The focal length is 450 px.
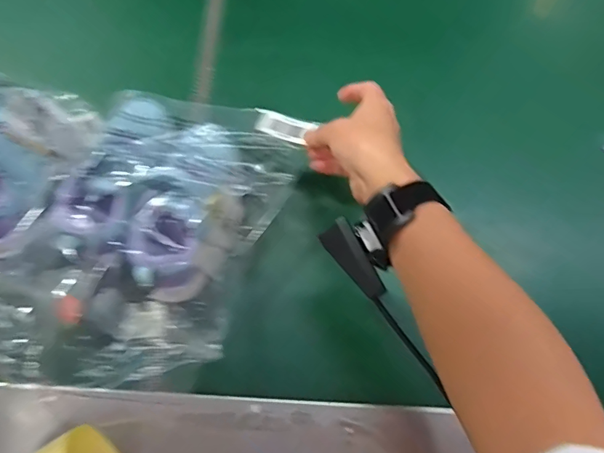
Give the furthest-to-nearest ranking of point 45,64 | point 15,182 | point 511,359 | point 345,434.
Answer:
point 45,64, point 15,182, point 345,434, point 511,359

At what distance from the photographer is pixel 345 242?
374 mm

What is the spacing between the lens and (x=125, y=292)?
429 millimetres

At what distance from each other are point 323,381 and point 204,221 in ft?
0.582

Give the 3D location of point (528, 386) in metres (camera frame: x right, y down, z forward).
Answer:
(0.143, 0.102, 0.289)

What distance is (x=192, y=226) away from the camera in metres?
0.394

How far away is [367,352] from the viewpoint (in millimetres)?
397

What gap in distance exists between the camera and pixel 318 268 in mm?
446

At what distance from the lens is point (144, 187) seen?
403 mm

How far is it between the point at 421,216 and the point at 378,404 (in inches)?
6.65

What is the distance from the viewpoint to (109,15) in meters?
0.731

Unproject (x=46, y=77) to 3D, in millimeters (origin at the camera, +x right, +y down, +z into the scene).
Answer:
(-423, -245, 736)

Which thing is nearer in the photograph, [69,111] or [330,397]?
[330,397]

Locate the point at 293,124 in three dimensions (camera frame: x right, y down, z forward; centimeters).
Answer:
(-0.9, -10.3, 46.5)

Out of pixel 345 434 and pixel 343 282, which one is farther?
pixel 343 282

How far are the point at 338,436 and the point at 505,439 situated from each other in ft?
0.441

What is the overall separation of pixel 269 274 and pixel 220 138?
0.467 feet

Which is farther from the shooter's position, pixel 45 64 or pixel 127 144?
pixel 45 64

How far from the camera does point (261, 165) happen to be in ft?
1.461

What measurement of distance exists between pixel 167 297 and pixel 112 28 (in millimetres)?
540

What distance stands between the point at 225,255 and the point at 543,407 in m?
0.280

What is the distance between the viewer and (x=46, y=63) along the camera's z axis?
0.728m

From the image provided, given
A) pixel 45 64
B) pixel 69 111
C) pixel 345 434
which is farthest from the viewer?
pixel 45 64
